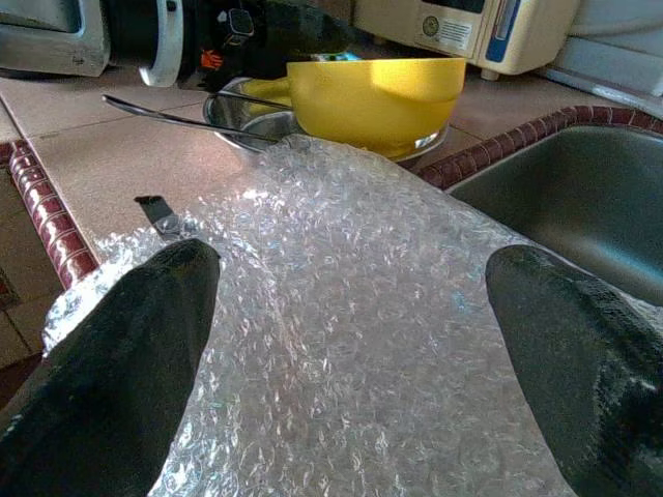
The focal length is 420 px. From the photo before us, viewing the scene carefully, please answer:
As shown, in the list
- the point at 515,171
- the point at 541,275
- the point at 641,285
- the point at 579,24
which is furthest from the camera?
the point at 579,24

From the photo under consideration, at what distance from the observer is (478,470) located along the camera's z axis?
0.344ft

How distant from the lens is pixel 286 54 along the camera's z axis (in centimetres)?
25.6

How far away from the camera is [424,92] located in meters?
0.23

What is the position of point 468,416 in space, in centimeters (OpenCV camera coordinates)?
(4.0, 5.0, 11.5)

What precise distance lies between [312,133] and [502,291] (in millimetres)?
186

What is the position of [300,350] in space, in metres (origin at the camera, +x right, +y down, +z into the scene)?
(-0.008, 0.036, 0.134)

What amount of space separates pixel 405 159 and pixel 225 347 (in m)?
0.18

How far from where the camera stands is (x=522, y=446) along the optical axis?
109 millimetres

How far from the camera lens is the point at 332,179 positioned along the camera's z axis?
19.7 cm

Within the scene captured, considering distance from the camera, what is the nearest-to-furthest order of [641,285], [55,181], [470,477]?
[470,477]
[55,181]
[641,285]

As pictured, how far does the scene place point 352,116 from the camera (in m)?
0.24

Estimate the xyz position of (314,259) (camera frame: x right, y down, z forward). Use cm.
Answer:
(-0.5, 0.7, 16.5)

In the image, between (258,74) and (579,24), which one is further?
(579,24)

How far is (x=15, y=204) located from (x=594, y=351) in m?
0.36

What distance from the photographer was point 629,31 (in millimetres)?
436

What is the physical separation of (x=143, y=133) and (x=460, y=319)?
27.5cm

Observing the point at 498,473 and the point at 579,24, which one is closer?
the point at 498,473

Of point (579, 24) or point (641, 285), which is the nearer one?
point (641, 285)

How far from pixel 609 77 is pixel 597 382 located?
0.53m

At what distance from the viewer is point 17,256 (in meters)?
0.32

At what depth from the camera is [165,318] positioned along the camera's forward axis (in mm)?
71

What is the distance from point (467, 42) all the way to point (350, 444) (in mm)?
416
